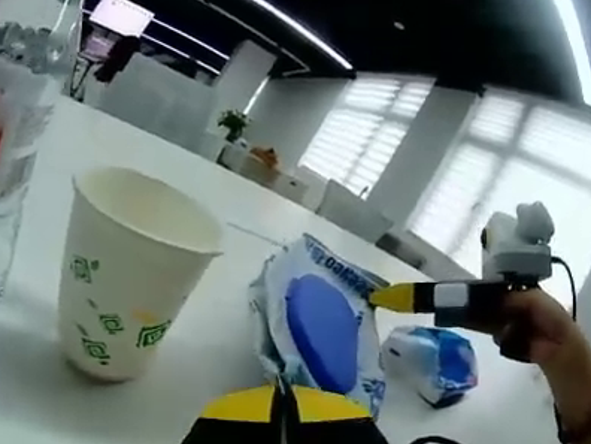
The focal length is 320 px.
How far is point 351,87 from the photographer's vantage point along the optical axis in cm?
453.1

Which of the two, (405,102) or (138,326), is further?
(405,102)

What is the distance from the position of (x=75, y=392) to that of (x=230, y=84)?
6229mm

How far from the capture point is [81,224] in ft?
0.295

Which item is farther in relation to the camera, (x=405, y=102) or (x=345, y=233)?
(x=405, y=102)

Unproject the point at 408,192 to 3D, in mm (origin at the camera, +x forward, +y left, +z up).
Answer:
(2959, -1101, 300)

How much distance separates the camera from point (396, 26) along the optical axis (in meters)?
2.718

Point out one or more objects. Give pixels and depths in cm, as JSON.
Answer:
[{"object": "small blue-and-white packet", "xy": [427, 362], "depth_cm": 28.3}]

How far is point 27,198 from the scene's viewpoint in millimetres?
199

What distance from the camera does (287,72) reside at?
5776 millimetres

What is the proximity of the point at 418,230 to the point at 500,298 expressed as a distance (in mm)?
2685

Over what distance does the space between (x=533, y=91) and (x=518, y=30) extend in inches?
26.79

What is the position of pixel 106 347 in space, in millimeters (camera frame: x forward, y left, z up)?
(105, 77, -50)

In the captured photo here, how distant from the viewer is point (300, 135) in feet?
16.440

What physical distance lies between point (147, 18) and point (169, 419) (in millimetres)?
3557

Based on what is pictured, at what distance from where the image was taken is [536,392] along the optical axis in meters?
0.531

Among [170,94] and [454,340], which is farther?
[170,94]

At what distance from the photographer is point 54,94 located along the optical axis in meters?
0.090
